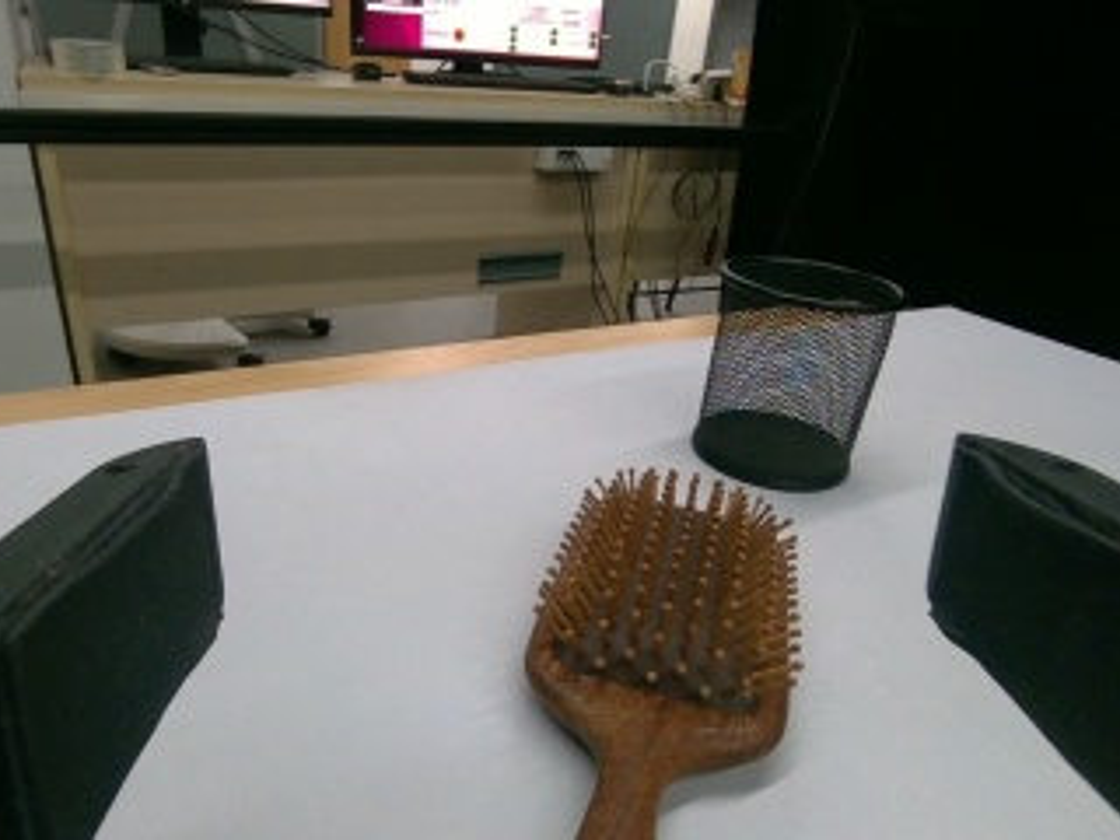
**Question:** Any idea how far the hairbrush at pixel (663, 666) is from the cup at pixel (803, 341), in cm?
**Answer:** A string stretched from the hairbrush at pixel (663, 666) to the cup at pixel (803, 341) would measure 18.4 centimeters.

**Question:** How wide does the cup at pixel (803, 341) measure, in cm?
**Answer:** Side to side, the width of the cup at pixel (803, 341) is about 7.5 centimeters.

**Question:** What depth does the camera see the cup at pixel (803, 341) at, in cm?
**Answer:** The distance between the lens and the cup at pixel (803, 341) is 34.8 centimeters.

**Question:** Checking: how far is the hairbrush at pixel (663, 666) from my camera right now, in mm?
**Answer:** Looking through the camera, the hairbrush at pixel (663, 666) is about 232 millimeters away.

